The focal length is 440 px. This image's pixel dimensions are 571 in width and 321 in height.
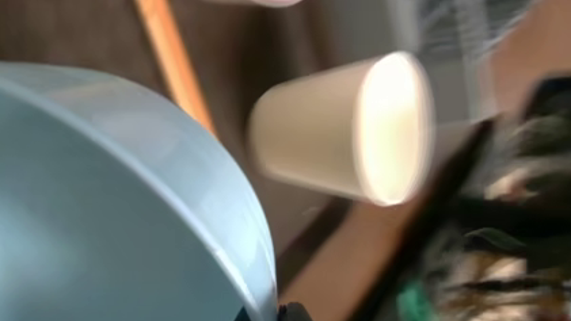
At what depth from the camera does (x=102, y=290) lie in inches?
5.69

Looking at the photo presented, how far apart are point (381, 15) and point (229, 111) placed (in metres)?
0.127

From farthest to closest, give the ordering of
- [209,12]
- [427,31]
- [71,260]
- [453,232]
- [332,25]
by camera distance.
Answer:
[453,232], [332,25], [427,31], [209,12], [71,260]

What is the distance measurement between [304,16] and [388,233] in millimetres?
208

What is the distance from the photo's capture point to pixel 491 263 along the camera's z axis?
0.470 m

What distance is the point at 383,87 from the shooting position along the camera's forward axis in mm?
232

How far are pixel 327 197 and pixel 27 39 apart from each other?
218 millimetres

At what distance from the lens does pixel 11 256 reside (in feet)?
0.450

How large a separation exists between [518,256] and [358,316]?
0.608 feet

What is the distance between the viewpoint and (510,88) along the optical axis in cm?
66.1

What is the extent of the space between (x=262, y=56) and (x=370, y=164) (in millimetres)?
100

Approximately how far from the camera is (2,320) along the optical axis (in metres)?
0.134

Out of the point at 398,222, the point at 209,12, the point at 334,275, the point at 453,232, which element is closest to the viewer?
the point at 209,12

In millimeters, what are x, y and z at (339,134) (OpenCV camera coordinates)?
(26, -12, 217)

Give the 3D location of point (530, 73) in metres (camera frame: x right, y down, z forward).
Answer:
(0.403, -0.143, 0.739)

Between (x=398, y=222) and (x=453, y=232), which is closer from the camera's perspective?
(x=398, y=222)

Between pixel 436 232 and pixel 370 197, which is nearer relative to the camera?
pixel 370 197

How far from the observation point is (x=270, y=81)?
0.911ft

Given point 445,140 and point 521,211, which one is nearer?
point 521,211

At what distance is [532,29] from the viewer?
28.91 inches

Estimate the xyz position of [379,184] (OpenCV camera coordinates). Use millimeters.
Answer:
(47, 13, 227)

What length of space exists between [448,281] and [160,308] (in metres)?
0.375

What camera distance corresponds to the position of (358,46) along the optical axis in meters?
0.319
